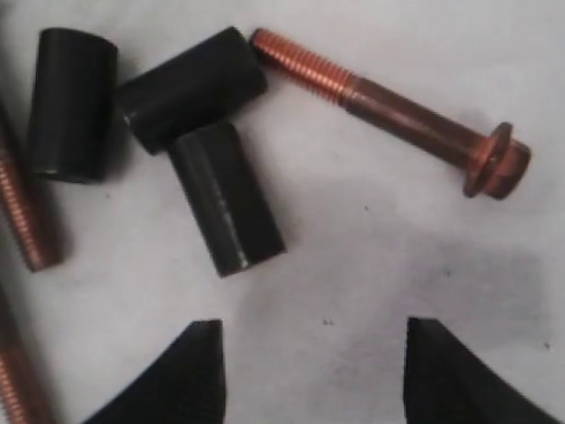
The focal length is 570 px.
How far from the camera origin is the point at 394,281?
14.0cm

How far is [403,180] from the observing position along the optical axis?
142 millimetres

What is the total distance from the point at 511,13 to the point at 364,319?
86 millimetres

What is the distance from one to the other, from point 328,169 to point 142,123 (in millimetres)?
46

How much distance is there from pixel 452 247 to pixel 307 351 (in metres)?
0.044

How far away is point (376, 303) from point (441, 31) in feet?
0.232

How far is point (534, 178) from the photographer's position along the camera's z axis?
0.464 feet

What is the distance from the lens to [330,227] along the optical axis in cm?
14.1

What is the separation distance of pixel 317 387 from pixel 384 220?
1.74 inches

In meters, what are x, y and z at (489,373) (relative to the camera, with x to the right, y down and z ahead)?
(0.033, 0.026, 0.091)

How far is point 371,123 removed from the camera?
13.8 cm

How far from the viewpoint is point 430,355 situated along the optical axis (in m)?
0.098

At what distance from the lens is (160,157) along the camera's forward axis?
0.465ft

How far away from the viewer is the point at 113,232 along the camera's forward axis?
14.1 centimetres

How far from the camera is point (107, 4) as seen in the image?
0.143 metres

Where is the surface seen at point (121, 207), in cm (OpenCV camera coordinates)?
(-3.9, -0.1, 14.1)

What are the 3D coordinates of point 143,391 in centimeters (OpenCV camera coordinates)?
(-2.1, 2.7, 8.8)

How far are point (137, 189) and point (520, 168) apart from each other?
0.300 ft
